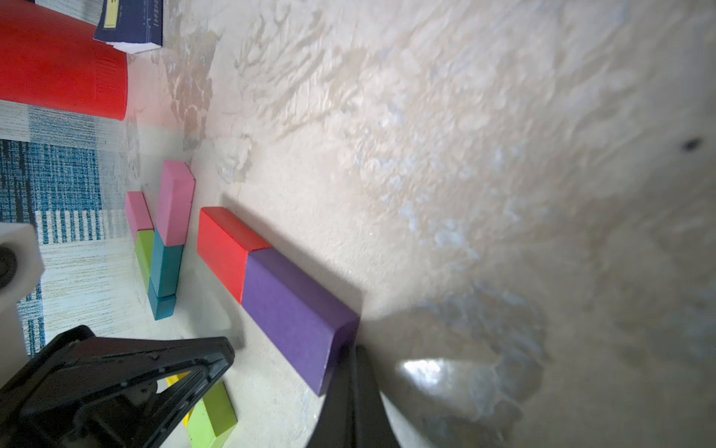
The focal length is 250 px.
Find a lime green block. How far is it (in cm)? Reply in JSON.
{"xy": [212, 422], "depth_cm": 16.9}
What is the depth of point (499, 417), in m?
0.069
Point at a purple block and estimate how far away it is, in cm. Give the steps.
Location: (304, 319)
Endpoints: (272, 341), (318, 283)
Size in pixels = √((318 − 272)² + (341 − 283)²) = 74 px
Actual size ≈ 3.1 cm
Depth = focal length × actual size ÷ size in pixels = 250 × 3.1 ÷ 74 = 10.5 cm
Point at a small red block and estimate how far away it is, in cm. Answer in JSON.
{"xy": [227, 241], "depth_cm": 13.5}
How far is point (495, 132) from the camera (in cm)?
6.6
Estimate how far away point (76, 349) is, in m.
0.132
